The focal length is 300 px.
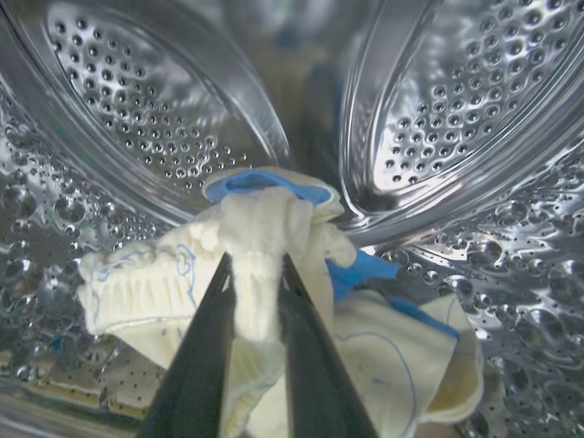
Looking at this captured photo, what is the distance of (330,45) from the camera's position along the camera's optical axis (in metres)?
0.24

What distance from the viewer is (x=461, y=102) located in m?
0.27

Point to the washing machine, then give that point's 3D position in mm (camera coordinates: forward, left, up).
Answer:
(142, 103), at (269, 144, 111)

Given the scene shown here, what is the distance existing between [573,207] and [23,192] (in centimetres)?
41.6

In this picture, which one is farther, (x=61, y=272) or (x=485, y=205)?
(x=485, y=205)

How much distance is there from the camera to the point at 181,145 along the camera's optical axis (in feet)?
0.99

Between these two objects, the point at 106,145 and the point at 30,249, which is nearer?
the point at 30,249

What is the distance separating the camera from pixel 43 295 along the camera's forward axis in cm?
19.9

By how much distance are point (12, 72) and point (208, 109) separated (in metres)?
0.17

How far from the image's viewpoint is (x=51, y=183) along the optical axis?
0.759 ft

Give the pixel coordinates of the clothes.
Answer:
(154, 292)

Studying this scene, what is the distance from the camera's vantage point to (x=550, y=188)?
0.839ft

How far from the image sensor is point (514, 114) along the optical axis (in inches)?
10.69

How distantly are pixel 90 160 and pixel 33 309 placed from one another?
6.06 inches

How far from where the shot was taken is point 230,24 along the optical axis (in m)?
0.22

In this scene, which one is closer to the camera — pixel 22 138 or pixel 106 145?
pixel 22 138

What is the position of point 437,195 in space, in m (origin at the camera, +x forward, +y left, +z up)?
(0.318, -0.144, 0.024)

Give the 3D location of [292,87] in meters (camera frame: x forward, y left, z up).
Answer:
(0.257, 0.000, 0.114)

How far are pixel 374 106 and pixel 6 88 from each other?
1.012 ft
